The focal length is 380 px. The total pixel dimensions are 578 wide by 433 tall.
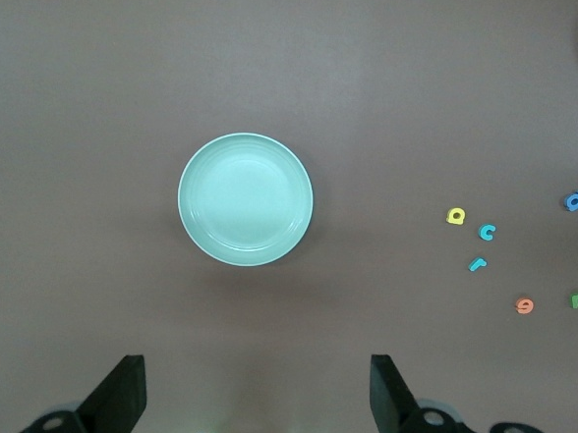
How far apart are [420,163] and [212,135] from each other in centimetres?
31.3

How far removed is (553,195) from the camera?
23.22 inches

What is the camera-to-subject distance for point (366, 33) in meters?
0.537

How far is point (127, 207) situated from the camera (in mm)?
584

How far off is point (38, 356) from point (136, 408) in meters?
0.641

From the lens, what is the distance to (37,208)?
1.908ft

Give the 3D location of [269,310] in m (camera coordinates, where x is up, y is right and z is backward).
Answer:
(-0.154, -0.031, -0.622)

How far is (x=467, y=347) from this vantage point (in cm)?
64.1

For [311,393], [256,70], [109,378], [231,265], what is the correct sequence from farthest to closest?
[311,393]
[231,265]
[256,70]
[109,378]

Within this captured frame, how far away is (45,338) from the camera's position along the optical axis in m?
0.628

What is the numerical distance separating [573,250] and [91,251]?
767mm

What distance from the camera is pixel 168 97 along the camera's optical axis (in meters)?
0.551

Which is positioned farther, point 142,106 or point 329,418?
point 329,418

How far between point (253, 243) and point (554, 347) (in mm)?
539

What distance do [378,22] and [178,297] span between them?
0.515m

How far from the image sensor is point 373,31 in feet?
1.760

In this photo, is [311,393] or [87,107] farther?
[311,393]

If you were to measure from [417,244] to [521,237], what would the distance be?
0.165 m

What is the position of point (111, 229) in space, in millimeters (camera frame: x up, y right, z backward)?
(-20, -278, -590)

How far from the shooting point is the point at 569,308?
63.0 cm

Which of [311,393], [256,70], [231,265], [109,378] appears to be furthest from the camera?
[311,393]

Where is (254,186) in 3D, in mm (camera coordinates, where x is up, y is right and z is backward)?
(46, -53, -576)
